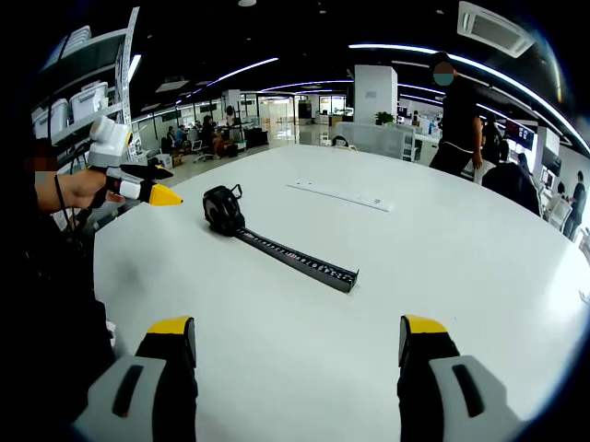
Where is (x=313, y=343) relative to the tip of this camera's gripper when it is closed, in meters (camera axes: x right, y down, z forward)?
(0.013, 0.065, 0.058)

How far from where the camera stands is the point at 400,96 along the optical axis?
4.443m

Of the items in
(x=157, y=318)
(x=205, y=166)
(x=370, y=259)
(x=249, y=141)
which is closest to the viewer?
(x=157, y=318)

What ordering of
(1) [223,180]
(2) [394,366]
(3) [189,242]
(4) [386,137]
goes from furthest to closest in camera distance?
1. (4) [386,137]
2. (1) [223,180]
3. (3) [189,242]
4. (2) [394,366]

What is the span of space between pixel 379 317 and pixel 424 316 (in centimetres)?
6.5

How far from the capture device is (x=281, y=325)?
20.5 cm

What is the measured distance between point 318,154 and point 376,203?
54.5cm

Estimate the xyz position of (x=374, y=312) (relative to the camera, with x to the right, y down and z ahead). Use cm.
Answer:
(9.4, 10.6, 21.1)

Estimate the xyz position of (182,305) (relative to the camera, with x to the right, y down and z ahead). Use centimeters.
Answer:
(-16.0, 10.9, 22.2)

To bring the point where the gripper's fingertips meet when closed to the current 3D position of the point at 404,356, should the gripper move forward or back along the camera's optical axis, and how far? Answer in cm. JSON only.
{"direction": "back", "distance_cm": 5.7}

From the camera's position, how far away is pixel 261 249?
1.044 ft

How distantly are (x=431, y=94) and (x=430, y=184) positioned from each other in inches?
246.43

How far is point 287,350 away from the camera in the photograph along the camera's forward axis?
0.178 meters

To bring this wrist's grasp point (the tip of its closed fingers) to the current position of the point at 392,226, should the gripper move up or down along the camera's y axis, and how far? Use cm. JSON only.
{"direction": "up", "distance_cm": 6.2}

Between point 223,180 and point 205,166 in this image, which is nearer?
point 223,180

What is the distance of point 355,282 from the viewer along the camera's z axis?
25.0 centimetres

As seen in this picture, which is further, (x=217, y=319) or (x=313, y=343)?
(x=217, y=319)

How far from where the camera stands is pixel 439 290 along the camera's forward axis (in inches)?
8.70

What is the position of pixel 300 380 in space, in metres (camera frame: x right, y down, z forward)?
(0.003, 0.151, 0.148)

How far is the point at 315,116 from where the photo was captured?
522.0cm

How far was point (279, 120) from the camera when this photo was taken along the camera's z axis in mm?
5386

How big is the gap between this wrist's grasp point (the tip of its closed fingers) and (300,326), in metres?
0.093

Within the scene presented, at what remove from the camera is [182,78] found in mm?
3280

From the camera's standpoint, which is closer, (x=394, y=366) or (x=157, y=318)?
(x=394, y=366)

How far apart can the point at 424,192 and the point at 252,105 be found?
252.31 inches

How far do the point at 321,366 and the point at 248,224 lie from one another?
0.301 metres

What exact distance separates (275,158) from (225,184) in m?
0.331
